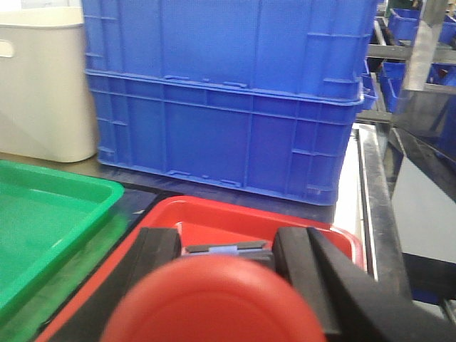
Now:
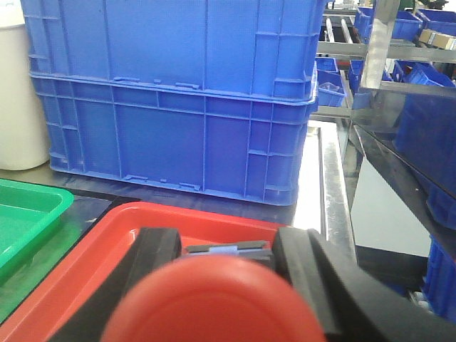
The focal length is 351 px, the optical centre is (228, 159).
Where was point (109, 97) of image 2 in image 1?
[159, 94]
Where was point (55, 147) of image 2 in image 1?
[104, 141]
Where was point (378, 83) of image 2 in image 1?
[422, 85]
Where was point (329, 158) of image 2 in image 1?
[370, 160]
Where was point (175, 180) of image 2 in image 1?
[217, 177]
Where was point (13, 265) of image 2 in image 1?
[71, 250]
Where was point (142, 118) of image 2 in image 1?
[189, 115]
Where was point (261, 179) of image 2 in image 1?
[303, 179]
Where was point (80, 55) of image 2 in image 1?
[133, 54]
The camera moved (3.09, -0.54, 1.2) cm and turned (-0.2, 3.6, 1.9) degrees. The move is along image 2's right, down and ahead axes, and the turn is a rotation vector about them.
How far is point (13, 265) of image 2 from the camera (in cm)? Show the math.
In image 1: (71, 250)
Lens distortion: small
Corrected for the turn = (71, 250) rotated by (0.2, -3.6, -1.9) degrees = (47, 257)
Shift in x = 47 - 13 = 34 px
Pixels from centre = 47 - 228 = -181 px
Depth = (focal length * move right - pixels from centre * move ahead) / shift = (351 * 3.09 - (-181) * 1.2) / 34 = (1084.59 - (-217.2)) / 34 = 1301.79 / 34 = 38.3 cm
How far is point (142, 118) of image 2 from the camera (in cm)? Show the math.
In image 1: (189, 115)
Lens distortion: small
Corrected for the turn = (189, 115) rotated by (0.2, -3.6, -1.9) degrees = (165, 115)
Shift in x = 165 - 142 = 23 px
Pixels from centre = 165 - 228 = -63 px
Depth = (focal length * move right - pixels from centre * move ahead) / shift = (351 * 3.09 - (-63) * 1.2) / 23 = (1084.59 - (-75.6)) / 23 = 1160.19 / 23 = 50.4 cm
